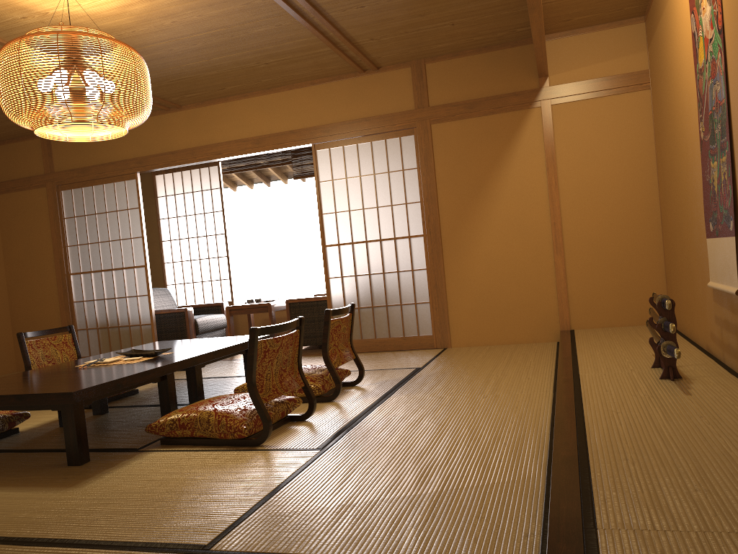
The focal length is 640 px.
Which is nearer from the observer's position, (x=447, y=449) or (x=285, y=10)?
(x=447, y=449)

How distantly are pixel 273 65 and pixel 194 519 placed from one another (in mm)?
4113

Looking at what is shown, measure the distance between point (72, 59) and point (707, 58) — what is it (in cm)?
315

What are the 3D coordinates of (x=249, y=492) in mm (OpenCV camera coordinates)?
(-430, 730, 2304)

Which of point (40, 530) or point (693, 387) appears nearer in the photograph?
point (40, 530)

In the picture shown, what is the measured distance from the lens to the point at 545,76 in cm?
518

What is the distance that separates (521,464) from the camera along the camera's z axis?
232 cm

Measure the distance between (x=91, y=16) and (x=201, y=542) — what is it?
349cm

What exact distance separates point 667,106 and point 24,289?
641 centimetres

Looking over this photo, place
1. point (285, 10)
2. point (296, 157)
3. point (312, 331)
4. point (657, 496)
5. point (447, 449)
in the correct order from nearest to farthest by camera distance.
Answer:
1. point (657, 496)
2. point (447, 449)
3. point (285, 10)
4. point (312, 331)
5. point (296, 157)

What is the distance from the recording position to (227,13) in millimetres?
4164

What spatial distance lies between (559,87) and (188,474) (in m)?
4.18

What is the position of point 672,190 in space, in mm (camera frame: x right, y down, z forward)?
(2102, -686, 4432)

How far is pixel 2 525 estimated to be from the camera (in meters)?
2.21

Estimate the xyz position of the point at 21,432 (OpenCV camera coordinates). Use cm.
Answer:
(-204, 83, 374)

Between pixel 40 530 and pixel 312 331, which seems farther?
pixel 312 331

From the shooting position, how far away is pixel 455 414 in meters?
3.16

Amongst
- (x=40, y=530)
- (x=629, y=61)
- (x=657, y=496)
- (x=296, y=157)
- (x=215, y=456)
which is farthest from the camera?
(x=296, y=157)

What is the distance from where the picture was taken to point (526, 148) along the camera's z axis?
528 cm

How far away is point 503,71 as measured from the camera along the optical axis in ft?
17.4

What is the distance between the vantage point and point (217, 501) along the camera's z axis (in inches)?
88.2

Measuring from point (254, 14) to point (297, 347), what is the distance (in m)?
2.35

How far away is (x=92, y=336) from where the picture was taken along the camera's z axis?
33.5 feet
